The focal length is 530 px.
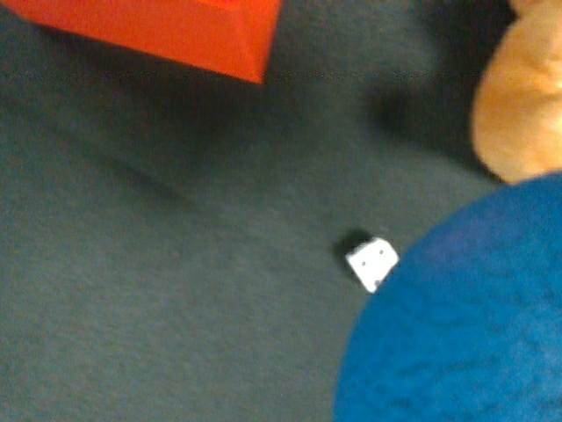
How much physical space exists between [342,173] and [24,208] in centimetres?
13.5

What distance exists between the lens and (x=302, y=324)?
0.224 m

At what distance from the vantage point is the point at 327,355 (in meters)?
0.223

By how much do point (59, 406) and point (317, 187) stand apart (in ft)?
0.468

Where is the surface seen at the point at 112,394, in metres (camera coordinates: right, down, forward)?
(-0.071, 0.077, 0.227)

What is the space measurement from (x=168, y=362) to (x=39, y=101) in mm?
123

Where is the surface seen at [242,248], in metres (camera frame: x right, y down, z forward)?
(-0.017, 0.015, 0.224)

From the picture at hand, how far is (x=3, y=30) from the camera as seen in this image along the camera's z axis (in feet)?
0.746

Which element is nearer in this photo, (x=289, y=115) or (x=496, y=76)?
(x=496, y=76)

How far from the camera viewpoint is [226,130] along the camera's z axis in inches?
8.84

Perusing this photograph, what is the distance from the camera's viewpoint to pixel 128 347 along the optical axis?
0.226m

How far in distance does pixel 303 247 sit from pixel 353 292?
2.8cm

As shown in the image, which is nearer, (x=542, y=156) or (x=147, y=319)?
(x=542, y=156)

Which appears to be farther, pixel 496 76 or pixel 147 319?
pixel 147 319

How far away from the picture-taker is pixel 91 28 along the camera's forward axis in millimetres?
212

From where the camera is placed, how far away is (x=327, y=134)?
22.3 cm

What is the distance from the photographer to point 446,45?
0.221 m

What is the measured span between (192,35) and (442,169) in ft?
0.368

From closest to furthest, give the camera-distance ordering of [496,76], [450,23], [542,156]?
[542,156] < [496,76] < [450,23]

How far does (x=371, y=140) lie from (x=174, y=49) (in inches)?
3.42

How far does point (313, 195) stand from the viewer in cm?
22.3

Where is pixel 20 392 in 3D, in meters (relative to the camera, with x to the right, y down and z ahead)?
(-0.111, 0.076, 0.228)

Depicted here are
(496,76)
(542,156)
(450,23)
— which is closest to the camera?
(542,156)
